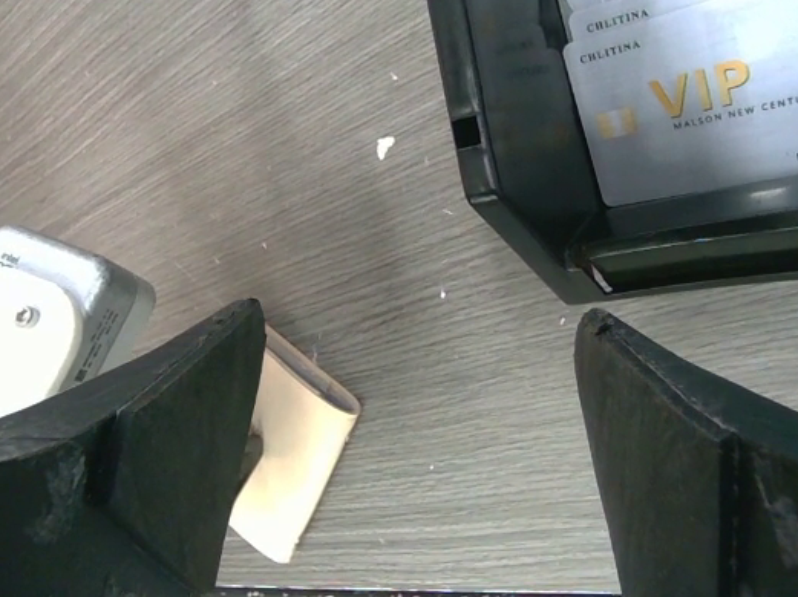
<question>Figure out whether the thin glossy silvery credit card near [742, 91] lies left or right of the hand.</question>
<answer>Looks like right.</answer>
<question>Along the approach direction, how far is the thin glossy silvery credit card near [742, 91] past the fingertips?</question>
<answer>The thin glossy silvery credit card near [742, 91]: 0.069 meters.</answer>
